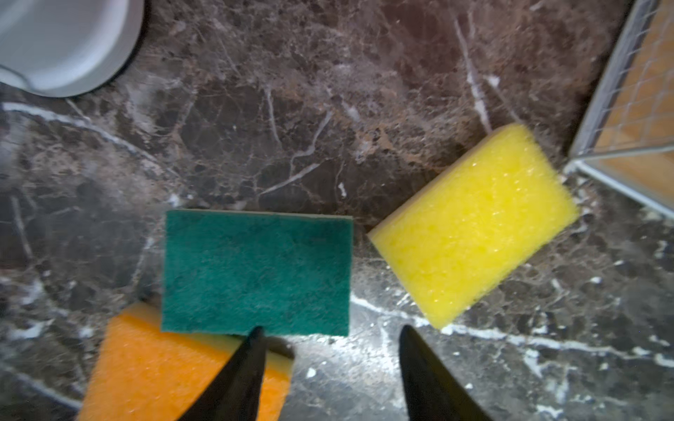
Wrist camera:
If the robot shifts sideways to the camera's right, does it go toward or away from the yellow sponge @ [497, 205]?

toward

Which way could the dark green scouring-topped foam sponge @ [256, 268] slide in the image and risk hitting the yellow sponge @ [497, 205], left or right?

right

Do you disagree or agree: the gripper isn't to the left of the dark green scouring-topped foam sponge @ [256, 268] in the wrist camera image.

agree

